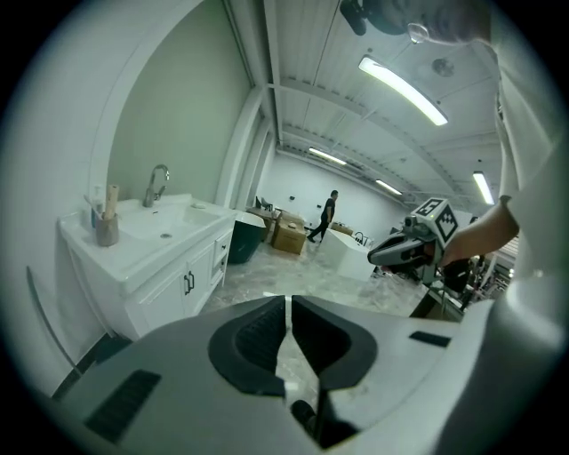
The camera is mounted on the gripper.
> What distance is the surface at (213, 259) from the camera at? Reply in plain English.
The surface at (213, 259) lies at roughly 84 centimetres from the camera.
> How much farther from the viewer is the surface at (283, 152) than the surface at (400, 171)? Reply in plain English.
The depth offset of the surface at (283, 152) relative to the surface at (400, 171) is 110 centimetres.
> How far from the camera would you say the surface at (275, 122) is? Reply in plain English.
The estimated depth of the surface at (275, 122) from the camera is 280 centimetres.
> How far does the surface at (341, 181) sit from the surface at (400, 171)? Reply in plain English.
A string stretched from the surface at (400, 171) to the surface at (341, 181) would measure 199 centimetres.
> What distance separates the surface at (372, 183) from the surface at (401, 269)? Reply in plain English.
The surface at (372, 183) and the surface at (401, 269) sit about 543 centimetres from each other.
